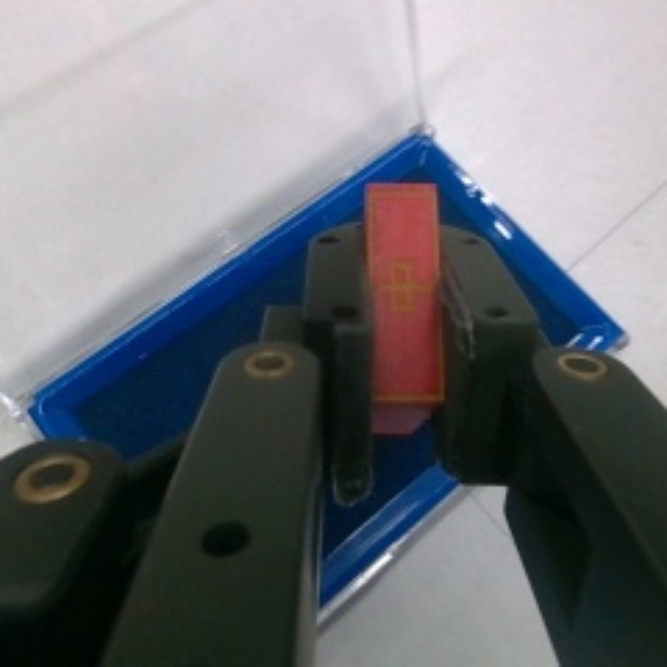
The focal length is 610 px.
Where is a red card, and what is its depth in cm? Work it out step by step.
Position in the image: (401, 295)
Edges: (401, 184), (407, 431)
Size in the image = sqrt((407 - 401)^2 + (431 - 184)^2) = 247 px
Actual size ≈ 4.3 cm
Depth = focal length * actual size / size in the image = 610 * 4.3 / 247 = 10.6 cm
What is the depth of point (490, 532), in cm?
15.7
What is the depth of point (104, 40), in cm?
20.3
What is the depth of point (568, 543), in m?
0.075
